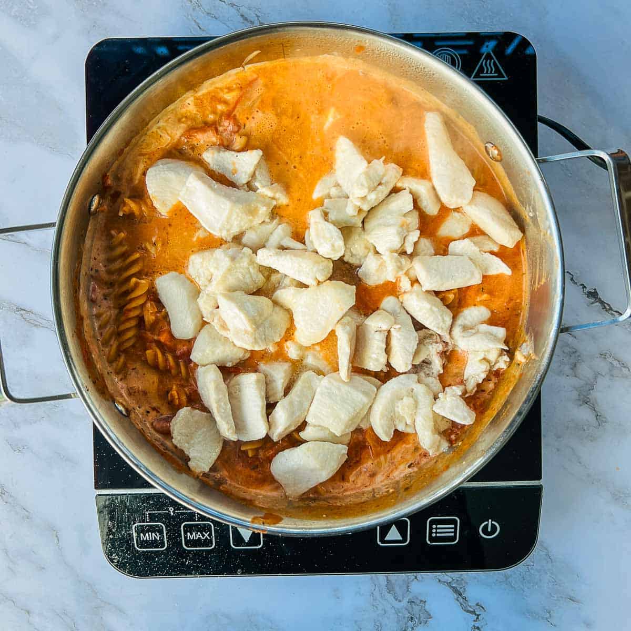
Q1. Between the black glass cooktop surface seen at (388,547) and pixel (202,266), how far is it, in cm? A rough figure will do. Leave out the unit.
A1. 20

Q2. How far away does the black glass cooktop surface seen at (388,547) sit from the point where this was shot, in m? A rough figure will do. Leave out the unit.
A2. 0.57

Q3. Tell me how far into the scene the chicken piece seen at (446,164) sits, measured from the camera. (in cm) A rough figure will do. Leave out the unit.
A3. 55

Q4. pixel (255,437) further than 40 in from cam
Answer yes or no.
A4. no

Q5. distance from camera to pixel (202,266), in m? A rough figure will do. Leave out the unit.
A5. 0.55

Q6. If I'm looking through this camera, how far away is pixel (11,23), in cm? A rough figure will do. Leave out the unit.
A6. 59

